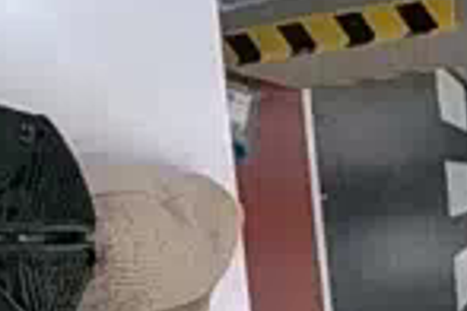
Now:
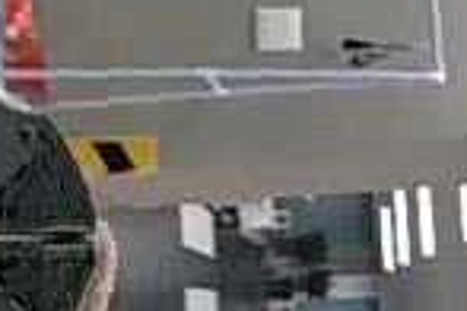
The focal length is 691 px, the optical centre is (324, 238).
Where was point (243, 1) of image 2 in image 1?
out of view
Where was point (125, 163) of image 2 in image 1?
[428, 22]
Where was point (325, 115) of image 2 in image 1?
out of view
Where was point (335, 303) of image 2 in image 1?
out of view
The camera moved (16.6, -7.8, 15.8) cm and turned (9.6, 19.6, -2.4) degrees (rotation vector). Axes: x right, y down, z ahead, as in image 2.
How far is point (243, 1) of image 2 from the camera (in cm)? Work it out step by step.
Same point in image 1: out of view, so can't triangulate
Depth by eye ≈ 193.7 cm
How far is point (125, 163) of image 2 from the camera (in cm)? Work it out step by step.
Same point in image 1: (428, 22)
Lens distortion: small
Without the rotation = (428, 22) rotated by (-9.6, -19.6, 2.4) degrees = (196, 143)
Parallax in x = 196 − 125 = 71 px
Pixels from centre = 196 − 324 = -128 px
Depth = (focal length × move right − pixels from centre × move ahead) / parallax = (691 × 16.6 − (-128) × 15.8) / 71 = (11470.6 − (-2022.4)) / 71 = 13493 / 71 = 190.0 cm
